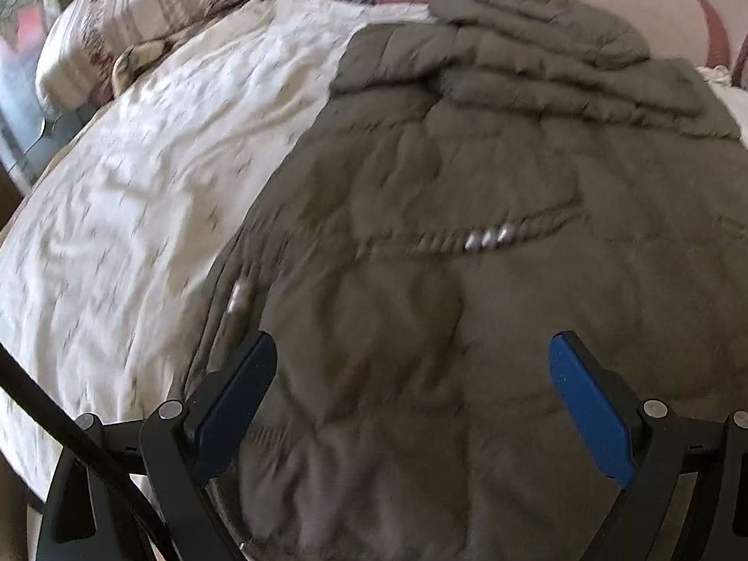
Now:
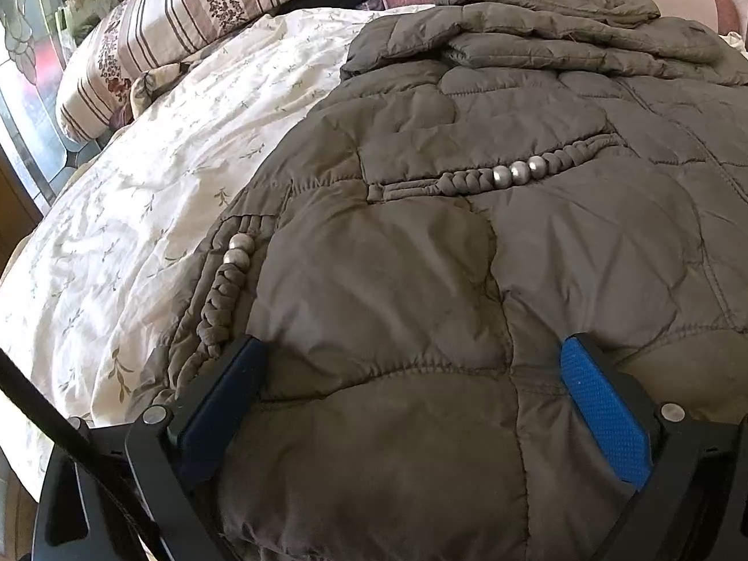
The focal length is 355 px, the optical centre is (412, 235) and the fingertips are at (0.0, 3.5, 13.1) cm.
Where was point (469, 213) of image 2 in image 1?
[442, 278]
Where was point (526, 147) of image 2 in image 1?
[499, 214]
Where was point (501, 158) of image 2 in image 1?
[475, 224]
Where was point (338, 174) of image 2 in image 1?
[330, 227]
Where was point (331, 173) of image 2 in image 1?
[324, 226]
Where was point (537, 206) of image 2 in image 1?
[501, 274]
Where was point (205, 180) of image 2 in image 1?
[197, 198]
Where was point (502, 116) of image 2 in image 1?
[481, 176]
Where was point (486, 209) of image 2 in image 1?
[457, 271]
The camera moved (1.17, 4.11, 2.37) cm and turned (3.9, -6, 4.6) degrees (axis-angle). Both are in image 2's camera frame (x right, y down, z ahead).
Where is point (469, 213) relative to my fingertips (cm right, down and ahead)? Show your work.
Same point in image 1: (442, 278)
Lens distortion: small
Without the rotation = (442, 278) rotated by (-3.9, 6, -4.6) degrees = (485, 299)
Parallax in y = 299 - 213 = 86 px
Pixels from centre = 299 - 235 = 64 px
Depth = (focal length * move down - pixels from centre * move ahead) / parallax = (355 * 4.11 - 64 * 2.37) / 86 = (1459.05 - 151.68) / 86 = 1307.37 / 86 = 15.2 cm
Right of the camera = (x - centre x) * depth / focal length = (469 - 412) * 15.2 / 355 = 2.4 cm
Down from the camera = (y - centre y) * depth / focal length = (213 - 235) * 15.2 / 355 = -0.9 cm
Offset = (right, down, depth) - fingertips = (2.4, -0.9, 15.2) - (0.0, 3.5, 13.1) = (2.4, -4.4, 2.1) cm
Between the fingers? no
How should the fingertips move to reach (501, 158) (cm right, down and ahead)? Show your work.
Same point in image 1: (475, 224)
Lens distortion: small
Without the rotation = (475, 224) rotated by (-3.9, 6, -4.6) degrees = (514, 242)
Parallax in y = 242 - 158 = 84 px
Pixels from centre = 242 - 235 = 7 px
Depth = (focal length * move down - pixels from centre * move ahead) / parallax = (355 * 4.11 - 7 * 2.37) / 84 = (1459.05 - 16.59) / 84 = 1442.46 / 84 = 17.2 cm
Right of the camera ~ 4.4 cm
Down from the camera ~ -3.9 cm
Offset = (right, down, depth) - fingertips = (4.4, -3.9, 17.2) - (0.0, 3.5, 13.1) = (4.4, -7.4, 4.1) cm
Between the fingers? no
